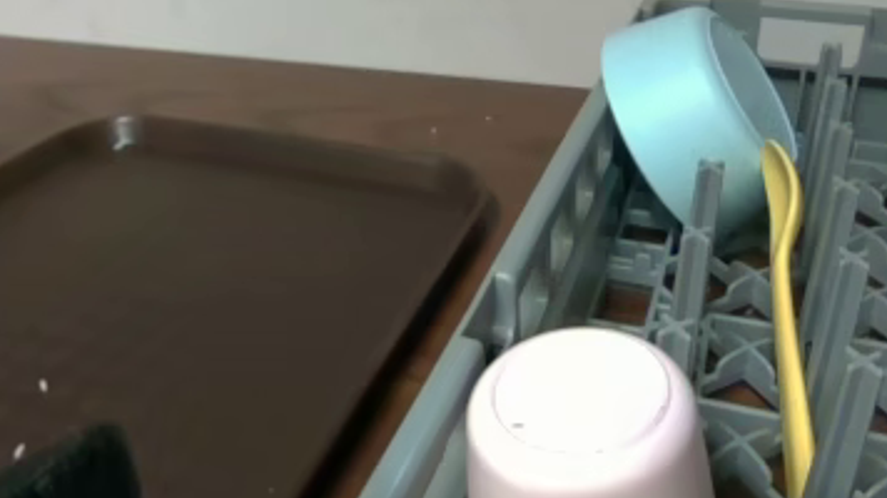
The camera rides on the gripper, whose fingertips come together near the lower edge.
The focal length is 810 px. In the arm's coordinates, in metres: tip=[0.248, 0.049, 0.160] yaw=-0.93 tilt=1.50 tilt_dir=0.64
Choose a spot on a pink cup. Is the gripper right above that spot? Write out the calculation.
Pink cup: pixel (586, 471)
Where the gripper would land: below the picture
Gap right in the picture: about 0.013 m
Gap up in the picture: about 0.060 m
Picture right, in the arm's axes = (cos(yaw), sin(yaw)) = (cos(-0.93), sin(-0.93)) = (0.598, -0.802)
Picture up, in the arm's axes = (-sin(yaw), cos(yaw)) = (0.802, 0.598)
Move = gap right * picture right + gap up * picture up = 0.013 * (0.598, -0.802) + 0.060 * (0.802, 0.598) = (0.056, 0.025) m
Target = tip + move = (0.248, 0.049) + (0.056, 0.025) = (0.304, 0.074) m
Distance to move = sqrt(0.056^2 + 0.025^2) = 0.061 m
Lined up (within 0.02 m)? 0.061 >= 0.02, so no
